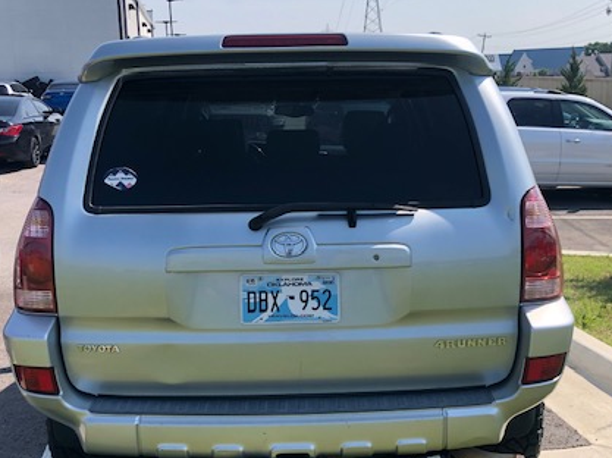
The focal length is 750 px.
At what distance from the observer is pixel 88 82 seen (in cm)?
292

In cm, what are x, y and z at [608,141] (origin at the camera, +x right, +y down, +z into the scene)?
(499, -144, 1235)

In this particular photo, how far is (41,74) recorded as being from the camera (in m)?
40.2

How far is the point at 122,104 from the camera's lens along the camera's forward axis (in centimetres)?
290

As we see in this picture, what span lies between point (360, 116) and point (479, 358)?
1030 millimetres

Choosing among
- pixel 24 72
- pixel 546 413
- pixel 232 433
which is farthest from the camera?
pixel 24 72

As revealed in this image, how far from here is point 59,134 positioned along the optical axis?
2.88m

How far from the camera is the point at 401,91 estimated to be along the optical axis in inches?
116

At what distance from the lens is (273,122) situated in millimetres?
2978

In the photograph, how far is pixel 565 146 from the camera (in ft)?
40.2

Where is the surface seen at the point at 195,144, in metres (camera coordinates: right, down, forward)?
(-0.42, -0.32, 2.90)

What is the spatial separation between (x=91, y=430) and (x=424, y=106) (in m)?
1.72

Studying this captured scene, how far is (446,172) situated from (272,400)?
106 centimetres

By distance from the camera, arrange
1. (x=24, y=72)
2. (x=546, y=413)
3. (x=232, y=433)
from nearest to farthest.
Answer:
1. (x=232, y=433)
2. (x=546, y=413)
3. (x=24, y=72)

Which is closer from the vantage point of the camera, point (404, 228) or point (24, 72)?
point (404, 228)

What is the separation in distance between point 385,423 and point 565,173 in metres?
10.7

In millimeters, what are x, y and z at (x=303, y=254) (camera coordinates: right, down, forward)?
(-9, 89, 2590)

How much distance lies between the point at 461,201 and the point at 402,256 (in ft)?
1.10

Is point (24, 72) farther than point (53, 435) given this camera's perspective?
Yes

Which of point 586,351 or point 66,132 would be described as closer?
point 66,132

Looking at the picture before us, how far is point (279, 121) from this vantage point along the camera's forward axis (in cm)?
297

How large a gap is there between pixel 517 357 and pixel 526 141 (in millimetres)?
10029

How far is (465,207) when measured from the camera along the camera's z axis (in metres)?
2.73
